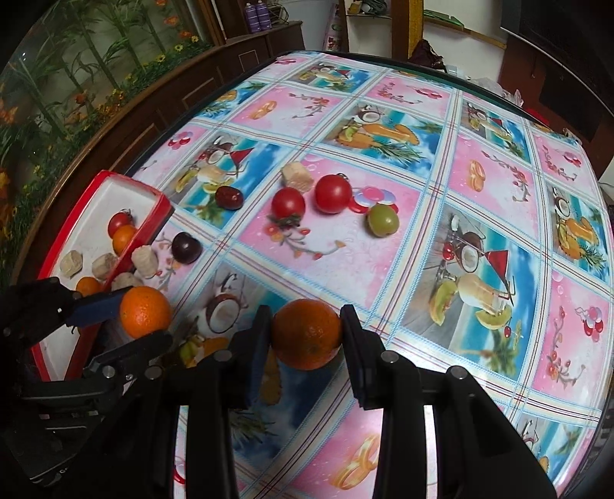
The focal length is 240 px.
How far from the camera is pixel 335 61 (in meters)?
0.361

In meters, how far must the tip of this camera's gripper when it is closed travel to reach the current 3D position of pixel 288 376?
0.049

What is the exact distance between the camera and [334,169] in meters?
0.218

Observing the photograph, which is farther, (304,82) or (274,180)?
(304,82)

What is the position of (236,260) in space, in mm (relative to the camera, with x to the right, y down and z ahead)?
(-56, 6, 188)

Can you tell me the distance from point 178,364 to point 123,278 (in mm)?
93

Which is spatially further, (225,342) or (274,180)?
(274,180)

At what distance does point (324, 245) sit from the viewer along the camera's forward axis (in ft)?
0.599

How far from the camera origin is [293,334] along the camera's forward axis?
9.9cm

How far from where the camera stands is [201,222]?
0.213 m

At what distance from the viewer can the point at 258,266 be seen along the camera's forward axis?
0.183 metres

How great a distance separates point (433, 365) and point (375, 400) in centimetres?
9.4

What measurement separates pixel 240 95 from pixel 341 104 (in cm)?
17.1

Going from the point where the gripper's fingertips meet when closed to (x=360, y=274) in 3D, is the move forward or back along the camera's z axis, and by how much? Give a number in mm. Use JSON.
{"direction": "forward", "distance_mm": 38}

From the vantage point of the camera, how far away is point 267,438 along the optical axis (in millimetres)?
122

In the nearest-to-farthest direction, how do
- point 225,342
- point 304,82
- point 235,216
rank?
point 225,342 < point 235,216 < point 304,82

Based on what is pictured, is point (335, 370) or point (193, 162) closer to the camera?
point (335, 370)

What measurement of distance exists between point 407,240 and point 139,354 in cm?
19.7

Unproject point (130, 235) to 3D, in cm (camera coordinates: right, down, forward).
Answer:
(-16.9, -1.7, 18.3)

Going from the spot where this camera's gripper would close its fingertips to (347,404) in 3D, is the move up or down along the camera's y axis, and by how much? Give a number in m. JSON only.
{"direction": "down", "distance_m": 0.061}

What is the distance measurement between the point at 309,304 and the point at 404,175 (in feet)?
0.542

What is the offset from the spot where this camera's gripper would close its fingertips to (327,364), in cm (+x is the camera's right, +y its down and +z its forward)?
(1.4, 3.7, 1.3)

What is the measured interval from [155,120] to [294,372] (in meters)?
1.107

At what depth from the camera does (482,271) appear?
0.151m

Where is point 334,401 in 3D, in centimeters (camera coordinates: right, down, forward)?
(1.9, 9.6, 13.0)

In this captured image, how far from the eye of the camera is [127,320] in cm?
10.7

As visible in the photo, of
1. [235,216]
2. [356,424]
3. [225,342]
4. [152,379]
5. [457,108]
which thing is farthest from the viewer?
[457,108]
